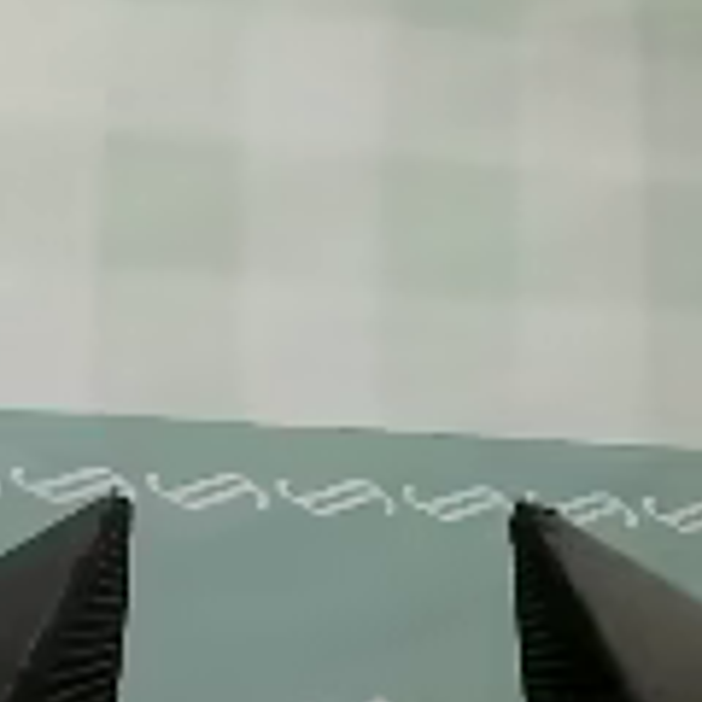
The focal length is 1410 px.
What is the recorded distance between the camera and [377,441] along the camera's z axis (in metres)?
0.384

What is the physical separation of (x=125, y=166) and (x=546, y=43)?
13.0cm

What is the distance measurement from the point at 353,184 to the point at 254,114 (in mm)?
34

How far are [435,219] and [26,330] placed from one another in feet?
0.385

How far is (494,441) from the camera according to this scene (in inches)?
15.37

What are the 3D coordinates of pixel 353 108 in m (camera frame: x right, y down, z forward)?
(0.001, -0.069, 0.399)

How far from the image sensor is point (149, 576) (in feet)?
1.197

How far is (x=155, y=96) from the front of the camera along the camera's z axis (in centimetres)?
38.8

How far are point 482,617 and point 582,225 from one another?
0.116 meters

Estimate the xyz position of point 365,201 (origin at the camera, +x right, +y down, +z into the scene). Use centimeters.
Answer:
(0.4, -4.2, 39.5)

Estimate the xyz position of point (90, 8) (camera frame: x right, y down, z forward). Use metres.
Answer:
(-0.072, -0.095, 0.388)

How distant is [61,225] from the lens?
376mm

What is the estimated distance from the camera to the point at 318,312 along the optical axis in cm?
38.6

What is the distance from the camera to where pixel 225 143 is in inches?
15.33

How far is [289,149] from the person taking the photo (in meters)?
0.393

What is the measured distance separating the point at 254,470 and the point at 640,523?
0.360 ft

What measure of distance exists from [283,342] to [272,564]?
60 millimetres

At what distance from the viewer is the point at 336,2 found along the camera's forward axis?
40.3 cm
